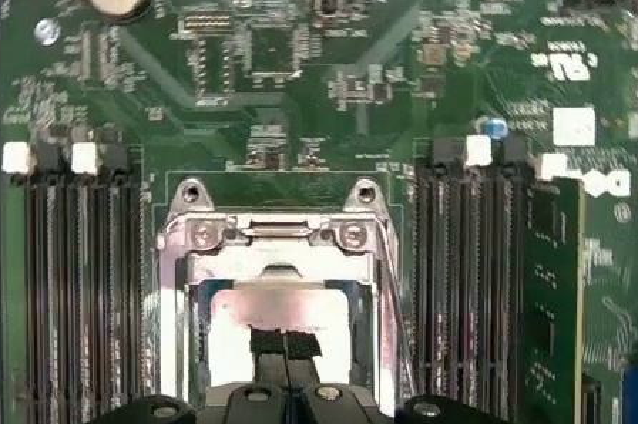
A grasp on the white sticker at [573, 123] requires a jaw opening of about 0.014 metres.
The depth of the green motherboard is 0.181 metres.
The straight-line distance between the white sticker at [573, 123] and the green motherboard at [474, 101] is 0.032 metres.
